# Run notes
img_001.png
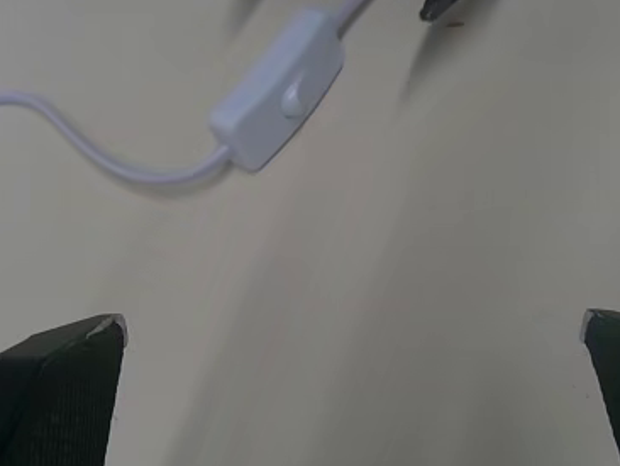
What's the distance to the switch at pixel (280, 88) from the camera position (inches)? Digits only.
9
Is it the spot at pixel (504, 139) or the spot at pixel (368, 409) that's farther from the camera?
spot at pixel (504, 139)
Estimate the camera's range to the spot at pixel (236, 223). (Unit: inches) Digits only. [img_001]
9
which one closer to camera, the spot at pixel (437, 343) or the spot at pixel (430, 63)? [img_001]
spot at pixel (437, 343)
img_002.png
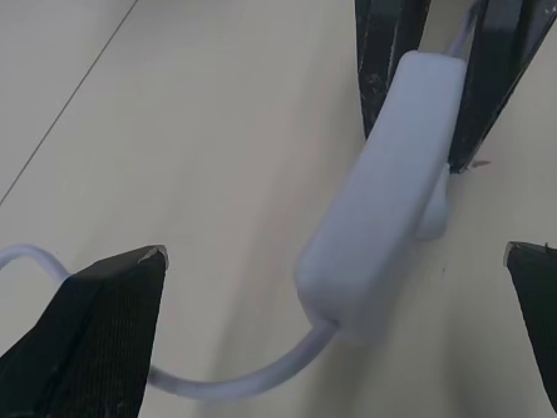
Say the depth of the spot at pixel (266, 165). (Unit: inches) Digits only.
9
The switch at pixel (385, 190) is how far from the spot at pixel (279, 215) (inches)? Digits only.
5
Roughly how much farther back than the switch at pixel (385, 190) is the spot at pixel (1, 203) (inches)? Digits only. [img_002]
7
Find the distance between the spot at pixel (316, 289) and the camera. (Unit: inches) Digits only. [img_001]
8
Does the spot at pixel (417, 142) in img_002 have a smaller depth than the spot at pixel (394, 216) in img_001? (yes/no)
yes
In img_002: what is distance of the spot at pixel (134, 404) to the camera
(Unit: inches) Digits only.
3
